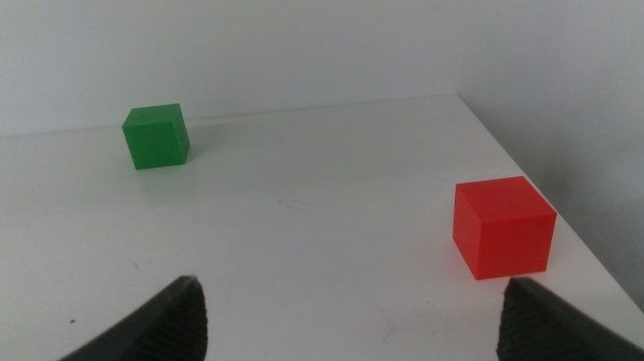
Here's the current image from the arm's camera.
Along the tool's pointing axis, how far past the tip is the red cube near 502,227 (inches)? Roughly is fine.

about 7 inches

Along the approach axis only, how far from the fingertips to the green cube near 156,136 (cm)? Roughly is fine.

about 39 centimetres

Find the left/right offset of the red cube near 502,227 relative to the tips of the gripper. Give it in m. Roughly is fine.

right 0.11 metres

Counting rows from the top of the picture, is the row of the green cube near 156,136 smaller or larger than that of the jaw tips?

smaller

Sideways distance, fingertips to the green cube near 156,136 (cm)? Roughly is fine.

left 19 centimetres

